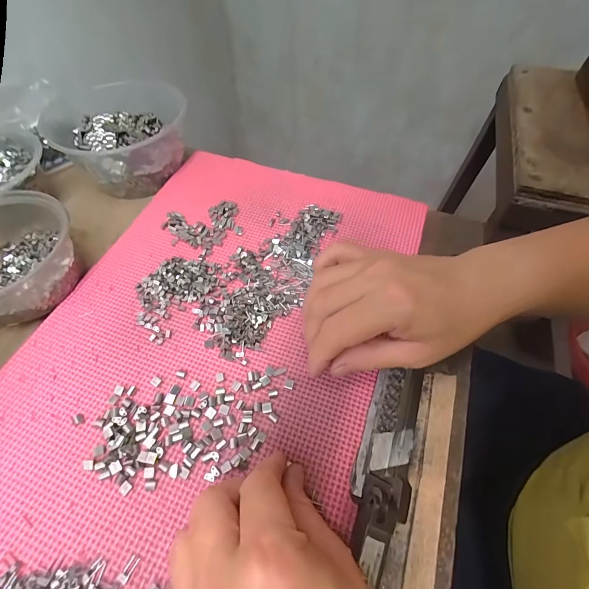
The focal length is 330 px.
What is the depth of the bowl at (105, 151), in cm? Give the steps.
Edges: (37, 132), (182, 132)
Actual size ≈ 16.5 cm
Size in pixels = 182 - 37 = 145 px
Distance = focal length · actual size / size in pixels = 330 · 16.5 / 145 = 37.6 cm
